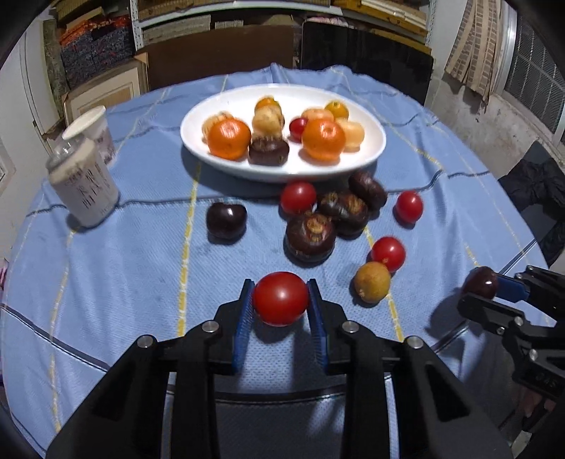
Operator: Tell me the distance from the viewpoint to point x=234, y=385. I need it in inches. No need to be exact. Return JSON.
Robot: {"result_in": 4}
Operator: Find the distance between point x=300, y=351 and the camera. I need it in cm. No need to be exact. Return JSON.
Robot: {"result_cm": 13}
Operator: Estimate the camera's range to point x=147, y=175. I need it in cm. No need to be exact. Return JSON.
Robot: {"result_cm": 22}
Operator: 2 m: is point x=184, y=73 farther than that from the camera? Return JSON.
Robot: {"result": false}
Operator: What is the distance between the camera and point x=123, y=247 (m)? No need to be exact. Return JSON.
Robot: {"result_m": 0.16}
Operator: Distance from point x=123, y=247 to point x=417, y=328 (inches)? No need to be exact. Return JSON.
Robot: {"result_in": 10}
